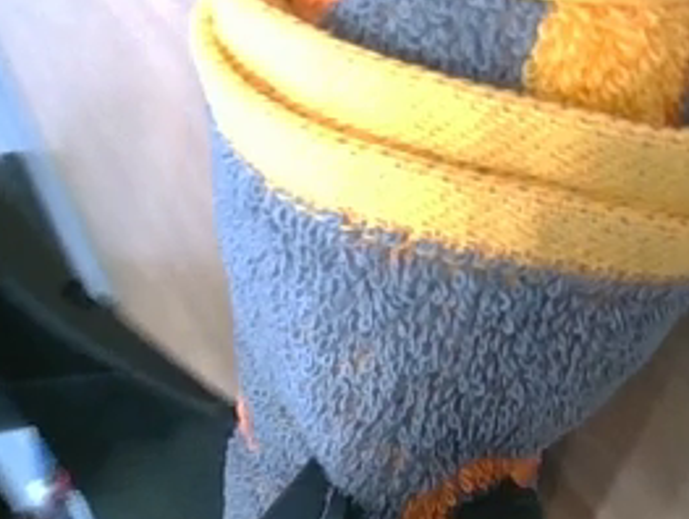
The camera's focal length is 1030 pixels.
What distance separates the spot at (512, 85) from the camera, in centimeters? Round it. Estimated at 10 cm.
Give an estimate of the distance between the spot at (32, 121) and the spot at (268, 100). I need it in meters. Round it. The distance is about 0.38 m.
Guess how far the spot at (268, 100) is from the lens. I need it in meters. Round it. About 0.10 m.
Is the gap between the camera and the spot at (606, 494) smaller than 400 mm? yes
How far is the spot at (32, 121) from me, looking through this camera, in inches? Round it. I'd estimate 18 in.
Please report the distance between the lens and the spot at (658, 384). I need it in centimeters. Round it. About 15 cm from the camera.
